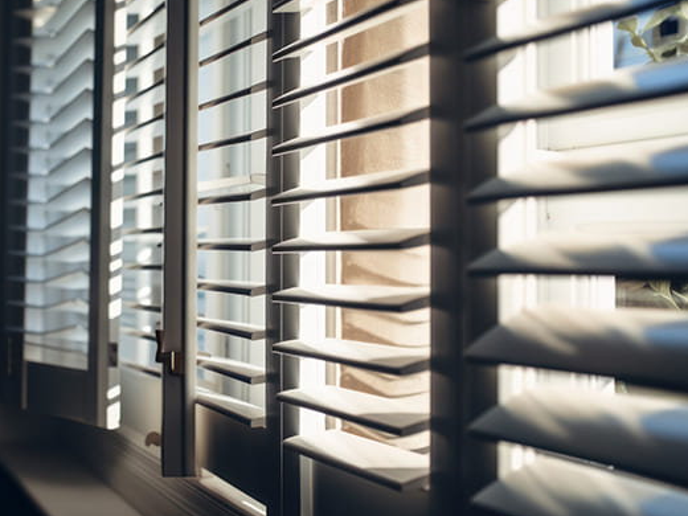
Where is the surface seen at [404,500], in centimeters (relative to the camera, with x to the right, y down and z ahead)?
(7, 26, 74)

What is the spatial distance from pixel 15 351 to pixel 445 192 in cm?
139

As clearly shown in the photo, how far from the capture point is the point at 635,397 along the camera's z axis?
51cm

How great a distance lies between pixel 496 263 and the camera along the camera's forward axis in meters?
0.54

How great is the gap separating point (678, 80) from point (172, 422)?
0.76m

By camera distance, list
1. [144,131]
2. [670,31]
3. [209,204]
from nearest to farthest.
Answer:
[670,31] → [209,204] → [144,131]

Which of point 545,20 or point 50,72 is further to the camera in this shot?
point 50,72

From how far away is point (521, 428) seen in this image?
0.52 metres

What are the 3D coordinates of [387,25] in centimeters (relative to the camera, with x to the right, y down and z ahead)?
(5, -29, 87)

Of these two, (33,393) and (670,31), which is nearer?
(670,31)

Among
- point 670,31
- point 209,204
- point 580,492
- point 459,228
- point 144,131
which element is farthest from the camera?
point 144,131

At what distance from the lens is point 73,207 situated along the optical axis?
4.90 ft

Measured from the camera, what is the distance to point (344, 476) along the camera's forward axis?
825 millimetres

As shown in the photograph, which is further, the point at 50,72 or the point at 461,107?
the point at 50,72

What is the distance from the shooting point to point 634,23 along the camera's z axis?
0.65 metres

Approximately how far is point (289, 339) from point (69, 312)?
0.87m

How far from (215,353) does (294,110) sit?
19.3 inches

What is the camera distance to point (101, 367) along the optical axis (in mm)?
1248

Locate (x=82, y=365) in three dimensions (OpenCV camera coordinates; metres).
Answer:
(-0.58, 0.24, 1.49)

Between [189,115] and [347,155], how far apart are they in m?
0.23

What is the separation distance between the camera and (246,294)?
886mm

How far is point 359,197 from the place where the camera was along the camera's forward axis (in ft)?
2.96

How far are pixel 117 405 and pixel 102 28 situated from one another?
70 cm
